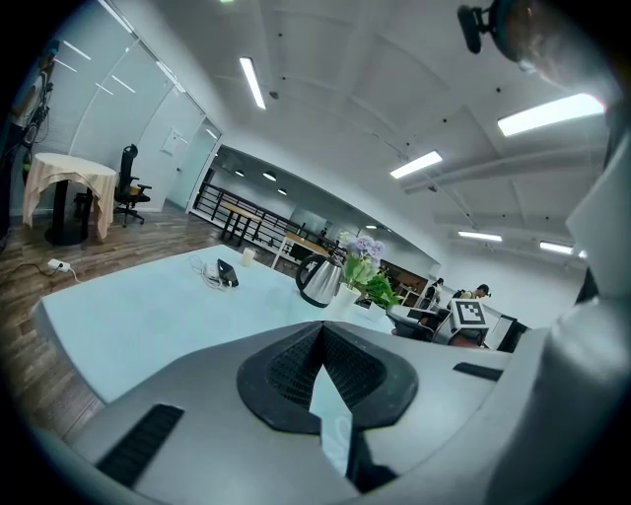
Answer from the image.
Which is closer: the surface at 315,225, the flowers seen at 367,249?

The flowers seen at 367,249

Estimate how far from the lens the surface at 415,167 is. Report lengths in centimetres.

Approximately 221.7 cm

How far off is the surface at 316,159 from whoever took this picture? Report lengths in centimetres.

Approximately 354.3 cm

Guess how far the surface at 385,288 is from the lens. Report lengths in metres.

Approximately 0.742 m

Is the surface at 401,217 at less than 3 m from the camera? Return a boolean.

False

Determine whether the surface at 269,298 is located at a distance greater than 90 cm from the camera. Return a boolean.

False

